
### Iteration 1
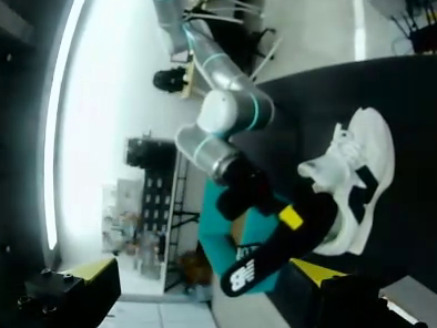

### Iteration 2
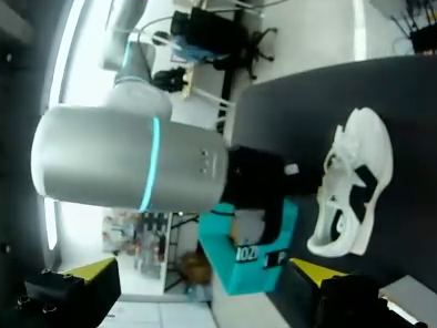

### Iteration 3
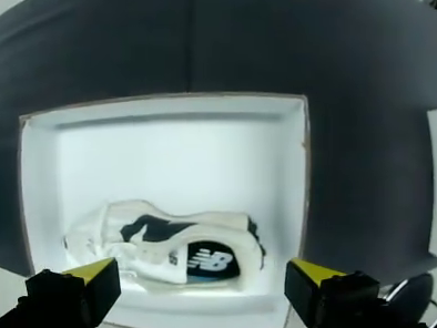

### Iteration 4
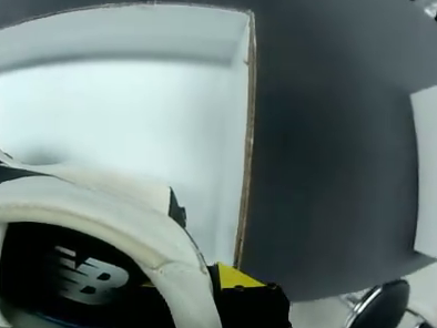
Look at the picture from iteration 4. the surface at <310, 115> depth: 0.29 m
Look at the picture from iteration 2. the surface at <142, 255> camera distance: 3.36 m
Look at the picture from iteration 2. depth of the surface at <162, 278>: 3.29 m
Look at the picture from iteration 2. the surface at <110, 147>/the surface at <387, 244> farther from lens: The surface at <387, 244>
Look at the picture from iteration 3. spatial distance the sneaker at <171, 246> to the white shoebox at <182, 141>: 0.16 m
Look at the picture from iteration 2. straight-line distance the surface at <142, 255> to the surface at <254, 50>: 3.32 m
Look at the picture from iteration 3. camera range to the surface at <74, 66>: 0.34 m
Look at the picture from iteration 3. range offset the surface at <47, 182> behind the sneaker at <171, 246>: 0.07 m
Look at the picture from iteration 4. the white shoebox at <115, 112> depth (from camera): 0.25 m
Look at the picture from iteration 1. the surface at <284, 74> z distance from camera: 2.06 m
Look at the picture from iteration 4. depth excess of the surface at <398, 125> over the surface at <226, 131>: 0.05 m
